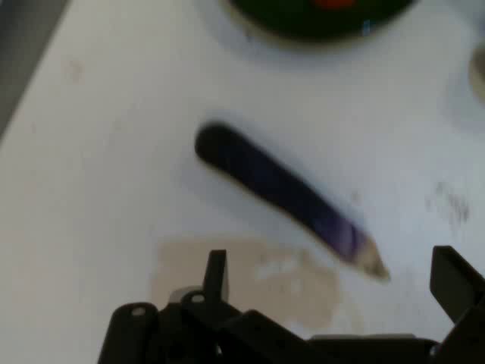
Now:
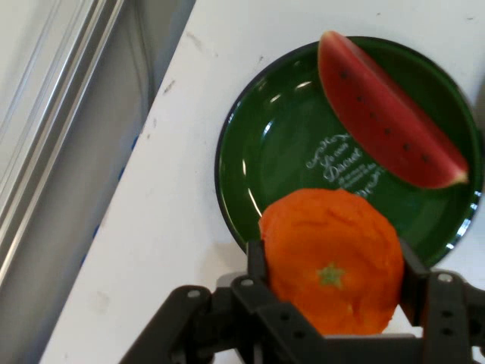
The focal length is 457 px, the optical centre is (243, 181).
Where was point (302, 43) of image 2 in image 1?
out of view
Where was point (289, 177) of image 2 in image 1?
out of view
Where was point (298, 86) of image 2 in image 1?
out of view
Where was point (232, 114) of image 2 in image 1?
out of view
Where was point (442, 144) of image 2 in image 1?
out of view
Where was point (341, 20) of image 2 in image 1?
out of view
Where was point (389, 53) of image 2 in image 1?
out of view
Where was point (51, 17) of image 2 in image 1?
out of view
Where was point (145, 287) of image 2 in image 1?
[124, 60]
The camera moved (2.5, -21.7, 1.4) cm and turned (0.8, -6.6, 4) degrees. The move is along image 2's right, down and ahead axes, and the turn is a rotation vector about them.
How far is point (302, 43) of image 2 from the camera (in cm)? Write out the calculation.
Same point in image 1: out of view, so can't triangulate
Depth by eye: about 44.6 cm
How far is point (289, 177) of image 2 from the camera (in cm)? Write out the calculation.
Same point in image 1: out of view, so can't triangulate
Depth by eye: about 43.6 cm
